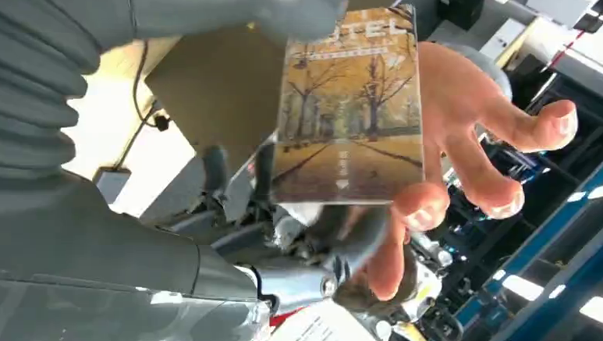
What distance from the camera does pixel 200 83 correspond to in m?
0.401

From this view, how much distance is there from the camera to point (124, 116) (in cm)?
49.3

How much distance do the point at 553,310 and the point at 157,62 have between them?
12.835 ft

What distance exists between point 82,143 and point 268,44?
30.8 centimetres

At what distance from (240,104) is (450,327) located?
197.1 cm

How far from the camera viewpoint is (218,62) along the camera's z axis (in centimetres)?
40.1

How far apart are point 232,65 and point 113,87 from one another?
0.610 feet

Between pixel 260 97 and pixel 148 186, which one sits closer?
pixel 260 97

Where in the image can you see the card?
(347,108)

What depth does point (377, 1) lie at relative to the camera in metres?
0.321

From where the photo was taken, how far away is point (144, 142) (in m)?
0.547

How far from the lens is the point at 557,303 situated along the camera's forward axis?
307.1cm

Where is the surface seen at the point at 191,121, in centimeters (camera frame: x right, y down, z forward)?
(-12.4, -5.6, 38.3)

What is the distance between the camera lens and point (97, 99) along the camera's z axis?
45.0 centimetres

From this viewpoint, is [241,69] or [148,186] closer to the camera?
[241,69]

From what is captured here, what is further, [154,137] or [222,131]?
[154,137]

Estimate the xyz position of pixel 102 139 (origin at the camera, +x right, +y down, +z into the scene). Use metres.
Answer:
(-0.291, -0.046, 0.494)

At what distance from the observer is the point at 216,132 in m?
0.355
